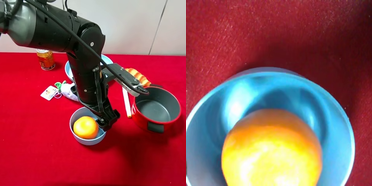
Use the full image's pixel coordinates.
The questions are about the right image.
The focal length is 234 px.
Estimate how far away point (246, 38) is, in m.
0.19
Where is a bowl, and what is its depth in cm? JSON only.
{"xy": [335, 116], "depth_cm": 17.6}
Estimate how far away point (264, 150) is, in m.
0.15
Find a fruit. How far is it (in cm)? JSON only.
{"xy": [271, 149], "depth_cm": 15.1}
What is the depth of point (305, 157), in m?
0.15
